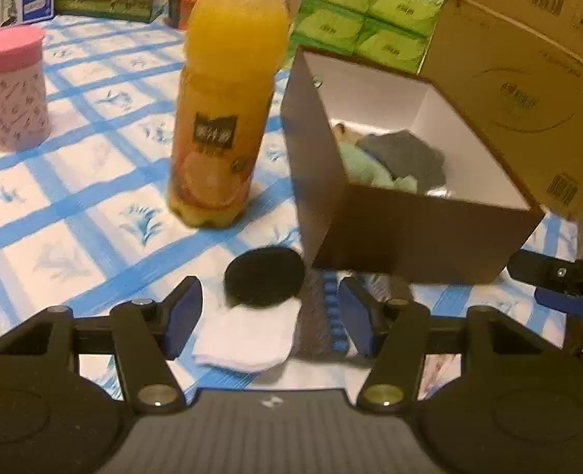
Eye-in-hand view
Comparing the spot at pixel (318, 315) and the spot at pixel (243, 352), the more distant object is the spot at pixel (318, 315).
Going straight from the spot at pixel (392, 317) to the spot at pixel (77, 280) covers two hundred eighty-six millimetres.
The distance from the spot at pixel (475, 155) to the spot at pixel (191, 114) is three hundred eighty-one millimetres.
